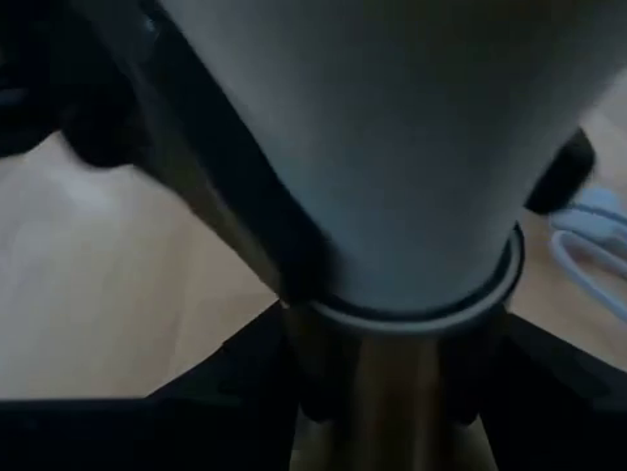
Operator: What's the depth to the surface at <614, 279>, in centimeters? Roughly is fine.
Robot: 20 cm
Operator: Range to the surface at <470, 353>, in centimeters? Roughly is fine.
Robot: 7 cm
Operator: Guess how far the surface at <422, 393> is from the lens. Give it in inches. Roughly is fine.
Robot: 3 in
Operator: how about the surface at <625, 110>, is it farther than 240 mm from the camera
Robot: yes
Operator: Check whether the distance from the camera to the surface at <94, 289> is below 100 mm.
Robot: no
